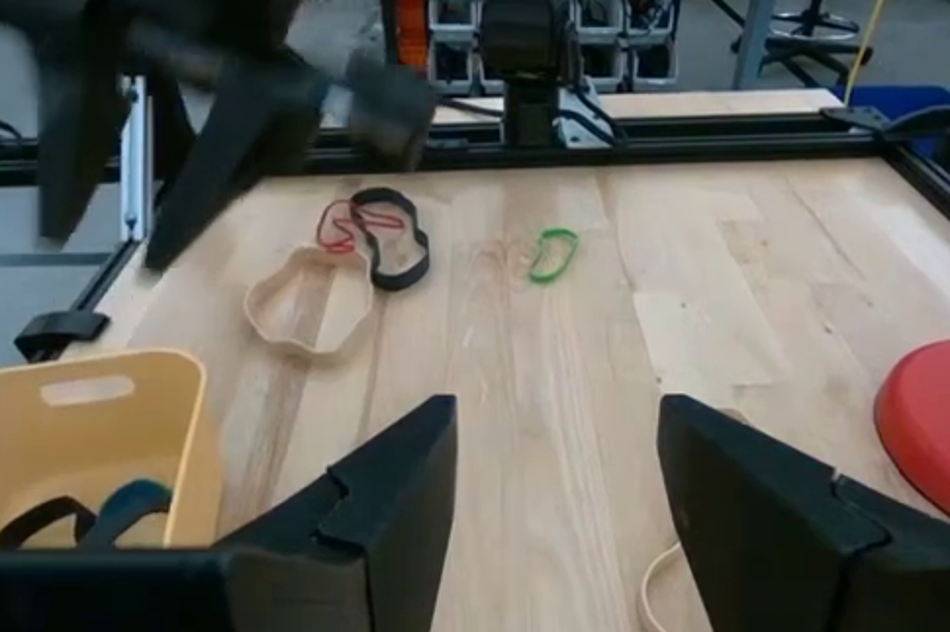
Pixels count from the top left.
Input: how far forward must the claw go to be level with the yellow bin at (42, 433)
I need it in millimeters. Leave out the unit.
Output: 199
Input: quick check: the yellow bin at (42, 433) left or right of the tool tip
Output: left
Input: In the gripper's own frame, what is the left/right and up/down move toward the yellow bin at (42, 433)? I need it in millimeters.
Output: 257 to the left, 127 down
